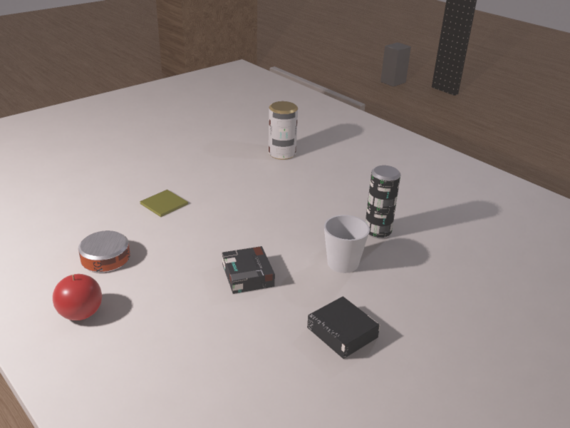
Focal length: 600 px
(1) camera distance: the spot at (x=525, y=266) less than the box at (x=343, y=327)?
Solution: no
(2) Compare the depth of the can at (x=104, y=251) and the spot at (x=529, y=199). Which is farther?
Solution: the spot at (x=529, y=199)
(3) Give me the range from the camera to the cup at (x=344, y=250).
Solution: roughly 100.7 centimetres
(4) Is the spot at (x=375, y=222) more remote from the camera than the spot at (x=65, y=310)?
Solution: yes
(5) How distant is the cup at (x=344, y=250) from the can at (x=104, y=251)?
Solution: roughly 40.9 centimetres
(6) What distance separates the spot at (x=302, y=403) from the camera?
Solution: roughly 80.4 centimetres
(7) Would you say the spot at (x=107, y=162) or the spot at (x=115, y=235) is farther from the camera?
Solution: the spot at (x=107, y=162)
